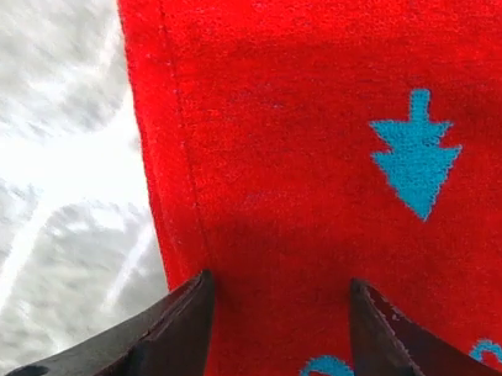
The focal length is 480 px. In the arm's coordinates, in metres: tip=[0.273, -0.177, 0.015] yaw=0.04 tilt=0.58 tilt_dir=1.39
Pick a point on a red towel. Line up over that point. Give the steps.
Red towel: at (442, 116)
Spot straight below the gripper: (279, 285)
Offset right in the picture ~ 0.047 m
Offset up in the picture ~ 0.051 m
Picture right, in the arm's axes = (cos(yaw), sin(yaw)) = (cos(0.04), sin(0.04)) = (0.999, 0.040)
Picture up, in the arm's axes = (-sin(yaw), cos(yaw)) = (-0.040, 0.999)
Move = offset right * picture right + offset up * picture up = 0.047 * (0.999, 0.040) + 0.051 * (-0.040, 0.999) = (0.045, 0.053) m
Target = tip + move = (0.273, -0.177) + (0.045, 0.053) = (0.318, -0.124) m
Distance to move = sqrt(0.045**2 + 0.053**2) = 0.070 m
Lined up to begin with (within 0.02 m)? 0.070 >= 0.02, so no
